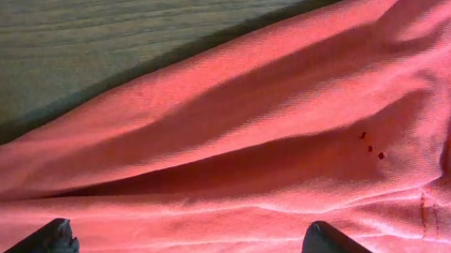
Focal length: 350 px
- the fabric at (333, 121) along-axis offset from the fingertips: 3.6 in
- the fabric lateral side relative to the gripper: Right
